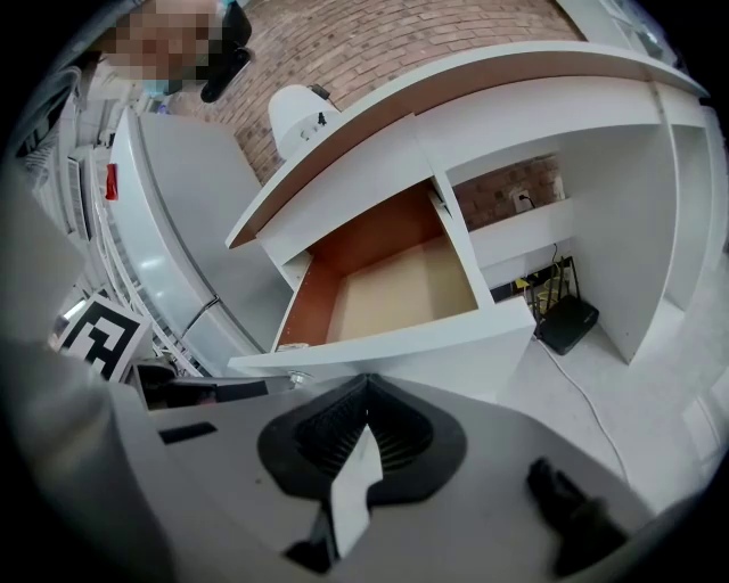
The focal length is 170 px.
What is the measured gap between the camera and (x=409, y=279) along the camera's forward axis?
307mm

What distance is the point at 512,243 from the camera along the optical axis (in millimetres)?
520

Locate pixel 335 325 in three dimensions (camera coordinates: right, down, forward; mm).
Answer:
(-67, 77, 352)

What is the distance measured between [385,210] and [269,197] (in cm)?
19.3

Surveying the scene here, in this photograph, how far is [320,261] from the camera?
15.78 inches

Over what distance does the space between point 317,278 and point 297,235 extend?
0.409 ft

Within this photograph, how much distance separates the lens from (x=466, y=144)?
0.147m

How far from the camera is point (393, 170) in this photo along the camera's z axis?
185 mm

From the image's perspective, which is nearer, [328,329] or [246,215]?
[246,215]

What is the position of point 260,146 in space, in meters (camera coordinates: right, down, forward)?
(-0.561, -0.745, 0.657)

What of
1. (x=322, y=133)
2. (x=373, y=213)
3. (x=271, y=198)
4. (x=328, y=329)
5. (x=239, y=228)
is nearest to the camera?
(x=322, y=133)

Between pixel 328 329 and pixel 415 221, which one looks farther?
pixel 328 329

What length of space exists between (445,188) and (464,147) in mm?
56

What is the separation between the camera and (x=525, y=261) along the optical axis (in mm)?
631

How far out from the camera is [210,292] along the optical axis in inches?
15.18

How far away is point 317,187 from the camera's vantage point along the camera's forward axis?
0.220 meters

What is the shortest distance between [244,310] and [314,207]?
427mm

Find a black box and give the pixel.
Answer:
(566, 322)
